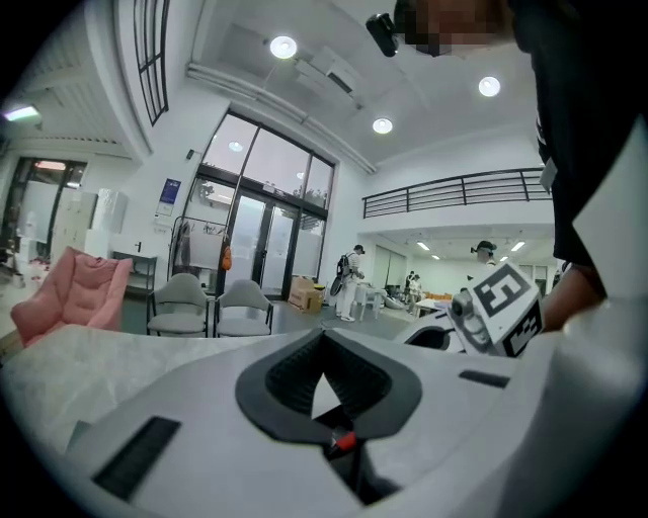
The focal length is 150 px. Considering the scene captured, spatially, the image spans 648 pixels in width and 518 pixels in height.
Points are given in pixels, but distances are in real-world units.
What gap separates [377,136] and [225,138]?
4.288 m

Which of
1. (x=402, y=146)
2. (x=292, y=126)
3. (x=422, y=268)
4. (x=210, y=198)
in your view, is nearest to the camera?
(x=210, y=198)

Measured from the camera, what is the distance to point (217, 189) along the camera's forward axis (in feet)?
8.684

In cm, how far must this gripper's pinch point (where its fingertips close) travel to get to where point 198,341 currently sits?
53.0

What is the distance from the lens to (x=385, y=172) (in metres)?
4.626

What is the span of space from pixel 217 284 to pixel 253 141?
11.187 feet

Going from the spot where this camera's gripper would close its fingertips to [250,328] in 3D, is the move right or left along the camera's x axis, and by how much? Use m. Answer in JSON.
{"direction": "left", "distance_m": 0.635}

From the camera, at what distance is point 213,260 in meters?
2.677

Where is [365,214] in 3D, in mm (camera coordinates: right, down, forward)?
(1469, -1446, 5091)

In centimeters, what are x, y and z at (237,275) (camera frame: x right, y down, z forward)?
(-186.1, 41.9, 308.7)

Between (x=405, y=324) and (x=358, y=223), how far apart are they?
3.387m

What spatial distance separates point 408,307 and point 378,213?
12.393 ft

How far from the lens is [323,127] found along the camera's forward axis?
11.073 ft

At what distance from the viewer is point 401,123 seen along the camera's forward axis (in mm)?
3299

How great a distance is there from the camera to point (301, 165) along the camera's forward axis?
12.767 ft

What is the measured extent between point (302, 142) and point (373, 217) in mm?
3089

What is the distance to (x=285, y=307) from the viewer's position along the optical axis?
335.2 cm

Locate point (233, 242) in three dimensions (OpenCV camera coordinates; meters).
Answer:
(-1.899, -0.306, 2.989)

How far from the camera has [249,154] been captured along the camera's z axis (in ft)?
9.765

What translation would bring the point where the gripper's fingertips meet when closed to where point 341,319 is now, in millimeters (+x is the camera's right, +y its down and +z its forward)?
(409, 1313, 3065)

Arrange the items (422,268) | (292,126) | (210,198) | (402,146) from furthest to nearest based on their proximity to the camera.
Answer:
(422,268) > (402,146) > (292,126) > (210,198)

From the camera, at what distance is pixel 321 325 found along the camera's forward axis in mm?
2664

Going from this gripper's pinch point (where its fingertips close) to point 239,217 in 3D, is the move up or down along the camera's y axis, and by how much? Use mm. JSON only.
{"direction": "up", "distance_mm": 914}

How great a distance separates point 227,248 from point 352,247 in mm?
3611

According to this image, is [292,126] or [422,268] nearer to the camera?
[292,126]

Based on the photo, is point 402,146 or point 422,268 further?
point 422,268

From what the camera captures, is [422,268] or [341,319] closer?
[341,319]
